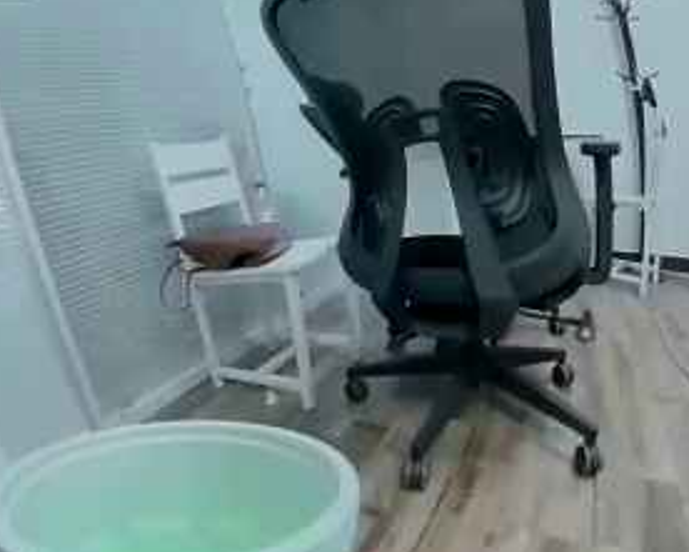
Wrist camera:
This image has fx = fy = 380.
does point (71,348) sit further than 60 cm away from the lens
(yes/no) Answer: yes
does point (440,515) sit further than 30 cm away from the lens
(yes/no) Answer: yes
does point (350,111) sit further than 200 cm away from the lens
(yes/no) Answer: no
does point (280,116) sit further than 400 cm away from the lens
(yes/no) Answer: no
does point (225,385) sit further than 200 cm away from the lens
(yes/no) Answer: no
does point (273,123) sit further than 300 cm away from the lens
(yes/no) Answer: no
